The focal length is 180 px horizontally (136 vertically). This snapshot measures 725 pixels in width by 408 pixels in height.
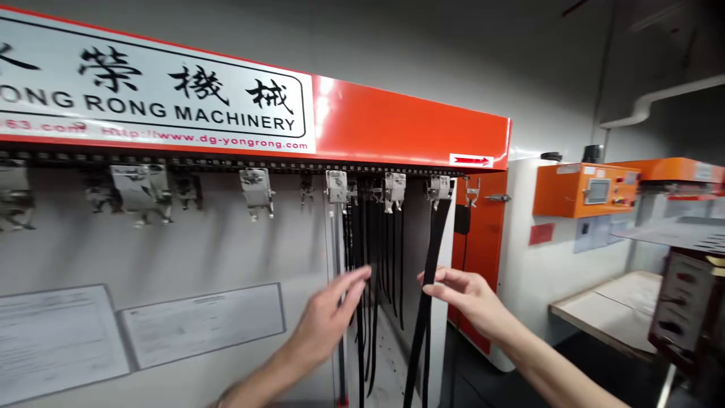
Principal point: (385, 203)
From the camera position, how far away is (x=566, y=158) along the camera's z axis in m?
2.651

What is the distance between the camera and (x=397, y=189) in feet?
1.022

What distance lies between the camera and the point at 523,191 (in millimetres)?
948

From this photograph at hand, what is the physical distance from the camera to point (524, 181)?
0.939 meters

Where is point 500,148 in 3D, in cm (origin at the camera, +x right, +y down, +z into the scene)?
(133.9, -84.8, 211.9)

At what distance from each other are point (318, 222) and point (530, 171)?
105.3 centimetres

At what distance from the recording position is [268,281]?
51.2 cm

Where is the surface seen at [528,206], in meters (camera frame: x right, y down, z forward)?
(0.754, 0.025, 0.960)

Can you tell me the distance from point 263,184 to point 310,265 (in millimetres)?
426

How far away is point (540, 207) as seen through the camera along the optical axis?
93.6 cm

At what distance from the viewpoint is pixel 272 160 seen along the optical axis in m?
0.259

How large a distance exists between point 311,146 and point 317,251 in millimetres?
429

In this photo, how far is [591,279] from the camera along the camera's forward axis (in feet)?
4.490

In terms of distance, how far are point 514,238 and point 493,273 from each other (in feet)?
1.154

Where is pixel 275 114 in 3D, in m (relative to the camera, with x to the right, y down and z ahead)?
(-0.145, -0.154, 0.238)

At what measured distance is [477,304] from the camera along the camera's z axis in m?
0.211
